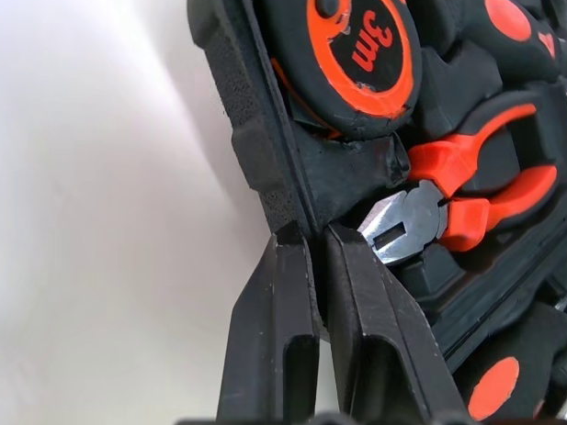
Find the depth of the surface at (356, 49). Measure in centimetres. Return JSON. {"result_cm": 9.6}
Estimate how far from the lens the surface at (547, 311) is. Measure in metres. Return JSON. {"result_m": 0.151}
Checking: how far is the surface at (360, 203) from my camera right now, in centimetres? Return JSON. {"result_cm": 10.9}
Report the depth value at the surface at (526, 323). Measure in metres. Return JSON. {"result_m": 0.145}
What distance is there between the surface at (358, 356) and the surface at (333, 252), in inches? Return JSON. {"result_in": 1.0}
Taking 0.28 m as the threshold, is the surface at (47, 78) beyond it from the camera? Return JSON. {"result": false}
